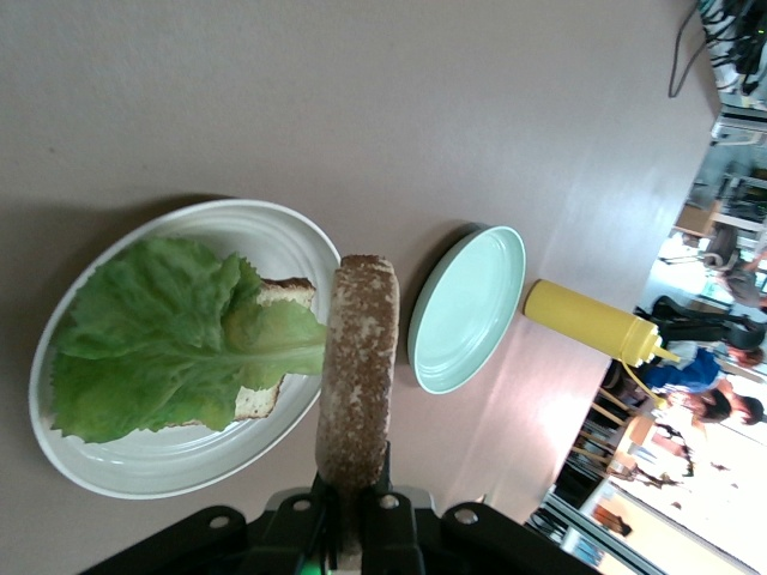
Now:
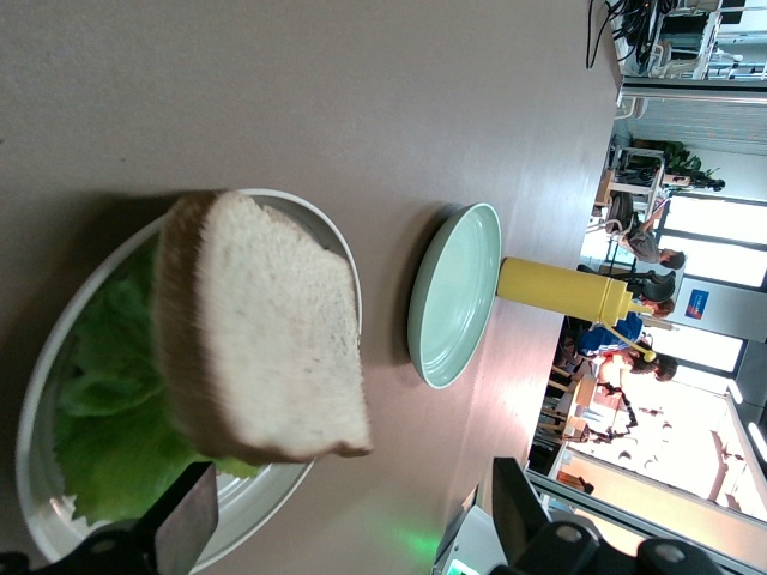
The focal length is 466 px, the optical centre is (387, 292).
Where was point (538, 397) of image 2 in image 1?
[574, 423]
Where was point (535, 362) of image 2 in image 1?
[571, 387]
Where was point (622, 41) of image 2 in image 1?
[728, 68]
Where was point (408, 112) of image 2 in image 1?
[428, 134]
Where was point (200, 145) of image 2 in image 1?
[210, 156]
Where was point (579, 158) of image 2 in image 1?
[650, 188]
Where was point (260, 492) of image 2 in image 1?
[234, 449]
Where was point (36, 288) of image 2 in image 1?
[62, 255]
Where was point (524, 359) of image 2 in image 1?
[556, 383]
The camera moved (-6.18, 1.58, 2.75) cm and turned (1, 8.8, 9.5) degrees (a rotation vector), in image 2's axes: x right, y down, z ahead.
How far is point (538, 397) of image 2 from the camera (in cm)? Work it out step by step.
Same point in image 1: (574, 423)
Lens distortion: small
Without the rotation = (574, 423) rotated by (-1, -8.8, -9.5) degrees = (514, 399)
Parallax in x = 514 - 538 = -24 px
Pixels from centre = 514 - 387 = 127 px
Depth = (focal length * move right - pixels from centre * move ahead) / parallax = (466 * (-6.18) - 127 * 2.75) / (-24) = (-2879.88 - 349.25) / (-24) = -3229.13 / (-24) = 134.5 cm
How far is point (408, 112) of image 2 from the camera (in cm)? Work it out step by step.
Same point in image 1: (428, 134)
Lens distortion: small
Without the rotation = (428, 134) rotated by (-1, -8.8, -9.5) degrees = (331, 144)
Parallax in x = 331 - 408 = -77 px
Pixels from centre = 331 - 387 = -56 px
Depth = (focal length * move right - pixels from centre * move ahead) / parallax = (466 * (-6.18) - (-56) * 2.75) / (-77) = (-2879.88 - (-154)) / (-77) = -2725.88 / (-77) = 35.4 cm
